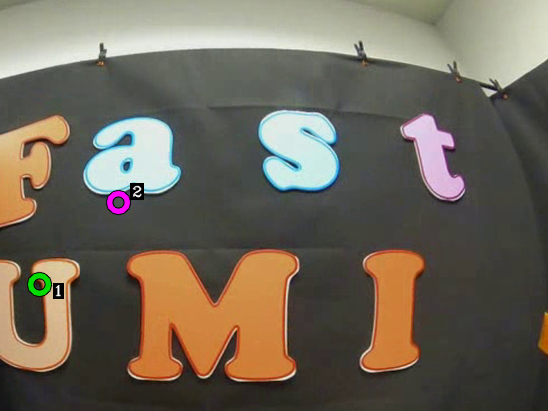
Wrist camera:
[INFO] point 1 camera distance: 691 mm.
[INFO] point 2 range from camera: 777 mm.
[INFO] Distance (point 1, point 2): 298 mm.
